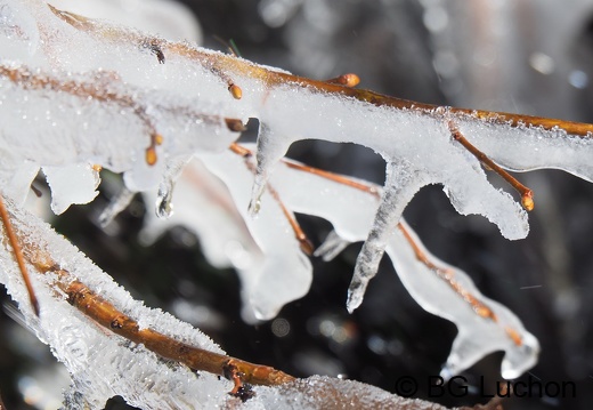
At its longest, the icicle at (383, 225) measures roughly 3.5 centimeters.
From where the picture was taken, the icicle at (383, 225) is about 23.0 centimeters away.
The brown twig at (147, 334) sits 21.5 centimeters from the camera.
